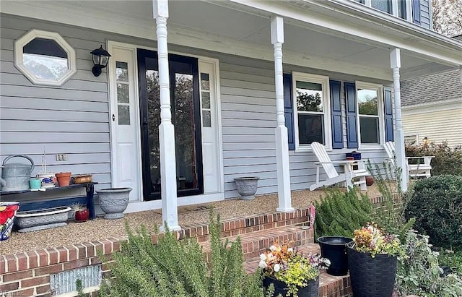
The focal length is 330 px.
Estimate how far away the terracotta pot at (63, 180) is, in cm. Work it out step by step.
Edge pixels: (55, 175), (71, 175)
True span ≈ 16.6 cm
Span in the image = 71 - 55 = 16 px
Distance = focal length * true span / span in the image = 330 * 16.6 / 16 = 342.4 cm
